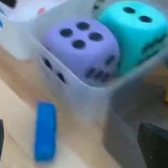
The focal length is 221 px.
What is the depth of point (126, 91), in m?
0.249
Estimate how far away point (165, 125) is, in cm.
29.1
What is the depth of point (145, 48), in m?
0.289
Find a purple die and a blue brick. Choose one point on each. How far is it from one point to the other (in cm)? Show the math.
Purple die: at (83, 50), depth ~ 25.2 cm
Blue brick: at (45, 130), depth ~ 24.8 cm
Gap across the image ~ 10.0 cm
Depth gap = 25.2 - 24.8 = 0.4 cm
Distance = sqrt(gap across the image**2 + depth gap**2) = sqrt(10.0**2 + 0.4**2) = 10.0 cm
